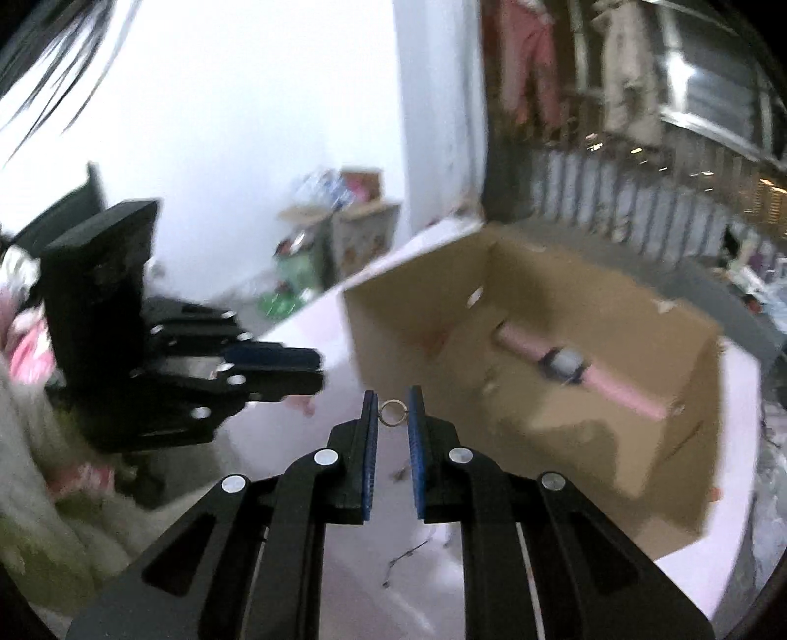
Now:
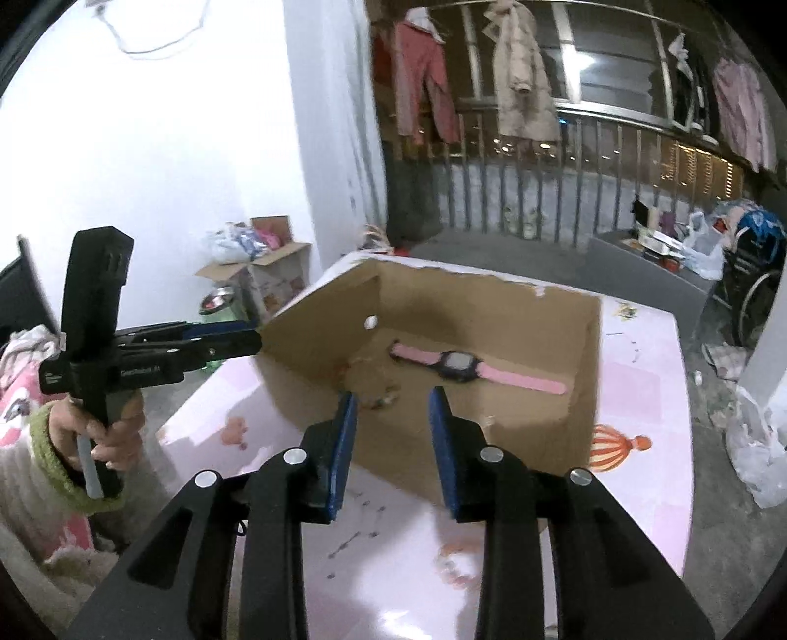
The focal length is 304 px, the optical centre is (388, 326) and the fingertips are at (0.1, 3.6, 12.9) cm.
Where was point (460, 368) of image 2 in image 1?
[568, 369]
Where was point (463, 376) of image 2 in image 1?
[569, 378]
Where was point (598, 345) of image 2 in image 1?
[718, 379]
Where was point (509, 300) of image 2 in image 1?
[630, 307]
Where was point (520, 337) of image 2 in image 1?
[631, 350]
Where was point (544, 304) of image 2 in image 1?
[664, 320]
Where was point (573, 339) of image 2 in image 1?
[682, 365]
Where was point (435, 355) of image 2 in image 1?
[542, 350]
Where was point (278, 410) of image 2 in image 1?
[360, 374]
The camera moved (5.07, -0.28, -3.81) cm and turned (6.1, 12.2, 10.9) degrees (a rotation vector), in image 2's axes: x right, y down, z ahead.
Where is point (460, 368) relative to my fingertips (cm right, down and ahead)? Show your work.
In image 1: (568, 369)
Lens distortion: too large to triangulate
Depth by eye ≈ 34.7 cm
Right of the camera ≈ 8.5 cm
Down from the camera ≈ 4.8 cm
From the fingertips = (right, down, depth) − fingertips = (8.5, 4.8, 34.7) − (0.1, 3.6, 12.9) = (8.4, 1.2, 21.8) cm
Between the fingers? no
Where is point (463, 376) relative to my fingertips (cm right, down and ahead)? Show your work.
In image 1: (569, 378)
Lens distortion: too large to triangulate
Depth by eye ≈ 34.4 cm
Right of the camera ≈ 8.8 cm
Down from the camera ≈ 5.8 cm
From the fingertips = (right, down, depth) − fingertips = (8.8, 5.8, 34.4) − (0.1, 3.6, 12.9) = (8.7, 2.2, 21.5) cm
Between the fingers? no
